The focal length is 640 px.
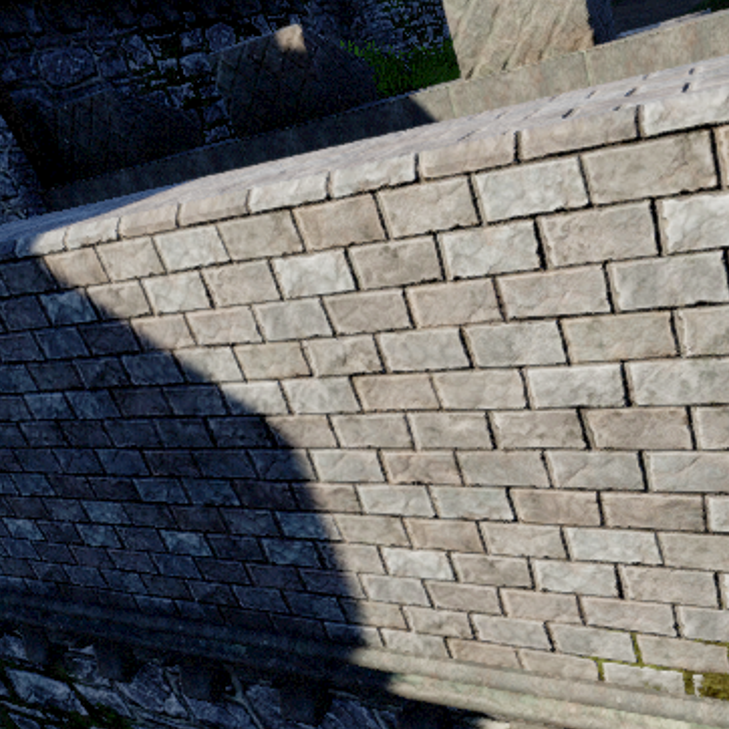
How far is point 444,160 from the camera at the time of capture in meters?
2.10

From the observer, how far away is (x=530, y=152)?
1930mm

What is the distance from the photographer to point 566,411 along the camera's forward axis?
2367mm

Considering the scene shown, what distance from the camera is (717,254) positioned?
71.2 inches

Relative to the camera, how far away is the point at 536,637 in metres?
3.07

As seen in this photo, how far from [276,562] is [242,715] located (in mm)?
2966

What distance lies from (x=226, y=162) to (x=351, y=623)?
5637mm

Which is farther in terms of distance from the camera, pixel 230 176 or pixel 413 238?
pixel 230 176

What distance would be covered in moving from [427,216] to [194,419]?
1784 millimetres

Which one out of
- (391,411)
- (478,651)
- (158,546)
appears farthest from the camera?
(158,546)

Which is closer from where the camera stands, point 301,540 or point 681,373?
point 681,373

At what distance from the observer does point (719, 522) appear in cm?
229

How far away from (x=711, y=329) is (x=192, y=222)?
2069 mm

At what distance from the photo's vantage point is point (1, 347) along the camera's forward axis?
3.93 metres

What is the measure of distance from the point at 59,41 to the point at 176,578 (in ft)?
29.3

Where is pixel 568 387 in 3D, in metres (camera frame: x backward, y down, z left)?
(-2.31, 0.08, -0.76)

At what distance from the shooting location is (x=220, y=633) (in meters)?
4.28

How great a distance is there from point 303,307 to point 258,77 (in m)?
5.42

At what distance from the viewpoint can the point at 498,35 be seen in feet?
18.5

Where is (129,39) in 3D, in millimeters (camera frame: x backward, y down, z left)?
(-10821, -5461, 3851)

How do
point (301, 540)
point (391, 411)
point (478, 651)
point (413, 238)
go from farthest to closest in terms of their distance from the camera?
point (301, 540), point (478, 651), point (391, 411), point (413, 238)

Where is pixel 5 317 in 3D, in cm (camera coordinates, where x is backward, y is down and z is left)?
(-377, -29, 187)

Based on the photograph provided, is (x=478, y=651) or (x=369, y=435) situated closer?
(x=369, y=435)
